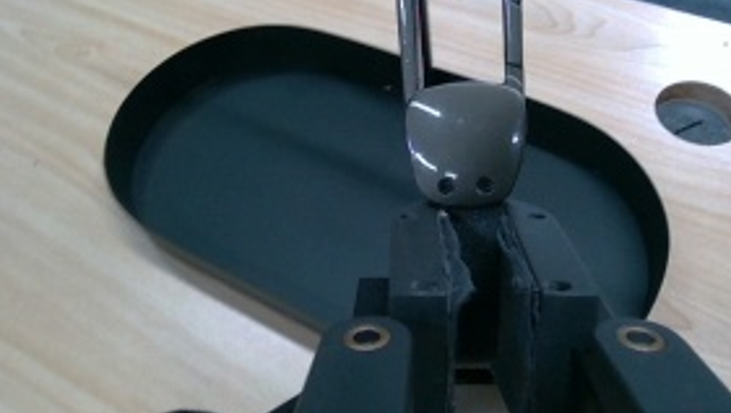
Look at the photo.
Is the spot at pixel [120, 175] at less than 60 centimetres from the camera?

Yes

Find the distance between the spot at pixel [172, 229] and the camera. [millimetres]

314 millimetres

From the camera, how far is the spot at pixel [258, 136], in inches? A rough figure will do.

13 inches

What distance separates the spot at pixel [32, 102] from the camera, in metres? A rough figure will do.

0.39 metres

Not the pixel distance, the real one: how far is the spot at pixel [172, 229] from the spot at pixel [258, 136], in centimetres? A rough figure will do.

7 centimetres

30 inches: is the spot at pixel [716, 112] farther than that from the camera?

No

